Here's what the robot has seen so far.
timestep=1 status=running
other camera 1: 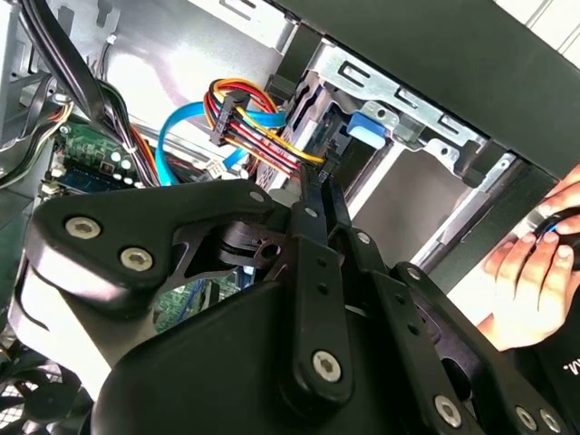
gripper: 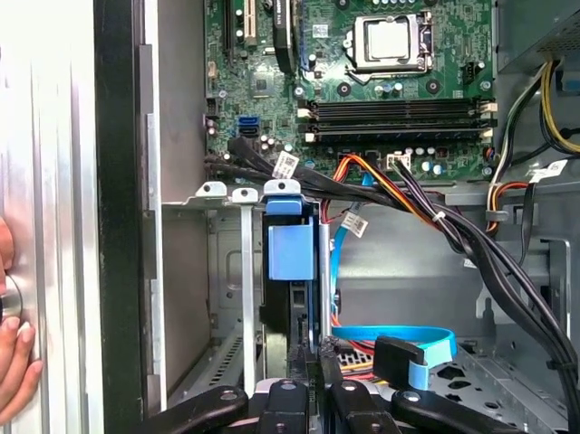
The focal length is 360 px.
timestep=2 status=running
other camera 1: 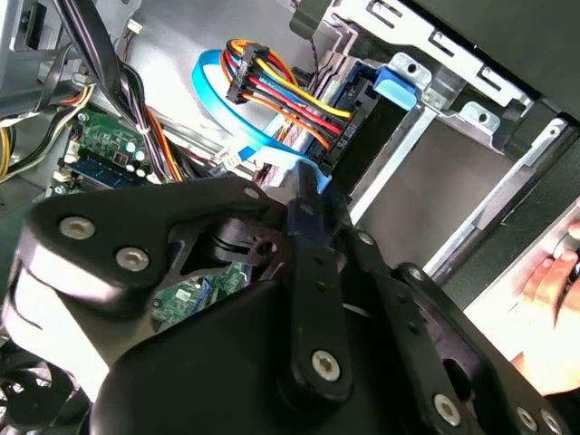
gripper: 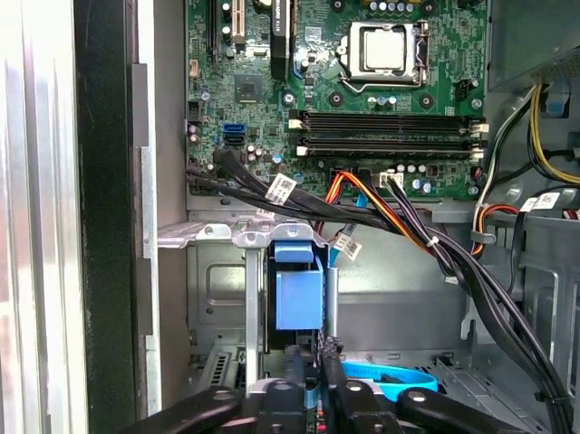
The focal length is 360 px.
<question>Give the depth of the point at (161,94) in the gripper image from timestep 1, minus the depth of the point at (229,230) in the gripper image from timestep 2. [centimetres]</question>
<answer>6.7 cm</answer>
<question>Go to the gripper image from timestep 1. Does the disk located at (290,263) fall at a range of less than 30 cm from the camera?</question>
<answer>Yes</answer>
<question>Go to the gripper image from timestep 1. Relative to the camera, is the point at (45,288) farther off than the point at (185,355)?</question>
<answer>Yes</answer>
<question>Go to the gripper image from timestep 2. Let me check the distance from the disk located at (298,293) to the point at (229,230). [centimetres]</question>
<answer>Roughly 4.1 cm</answer>
